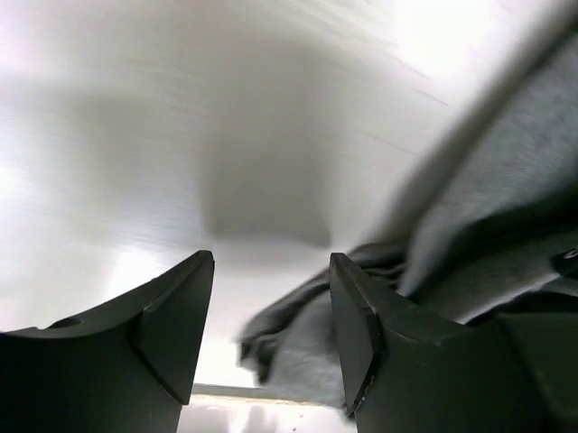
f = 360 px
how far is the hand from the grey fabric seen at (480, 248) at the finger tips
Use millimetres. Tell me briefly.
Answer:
Distance is 81 mm.
